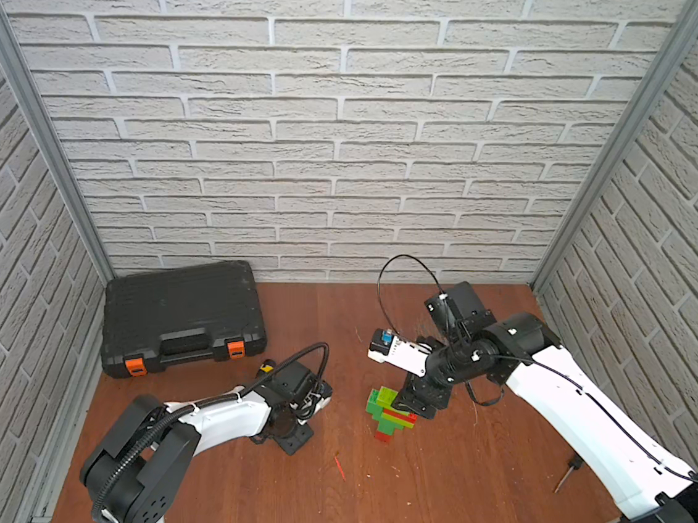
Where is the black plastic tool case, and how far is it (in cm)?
(158, 321), 104.6 cm
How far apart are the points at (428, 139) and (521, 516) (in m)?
0.787
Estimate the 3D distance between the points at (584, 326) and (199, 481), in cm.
95.7
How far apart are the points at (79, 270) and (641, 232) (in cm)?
125.4
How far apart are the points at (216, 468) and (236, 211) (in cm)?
60.5
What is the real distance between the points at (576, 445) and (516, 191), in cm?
76.4
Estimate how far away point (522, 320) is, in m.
0.541
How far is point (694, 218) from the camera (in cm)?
77.1
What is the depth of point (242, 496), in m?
0.870
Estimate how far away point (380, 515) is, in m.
0.850
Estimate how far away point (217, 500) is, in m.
0.864
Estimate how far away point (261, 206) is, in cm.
109.4
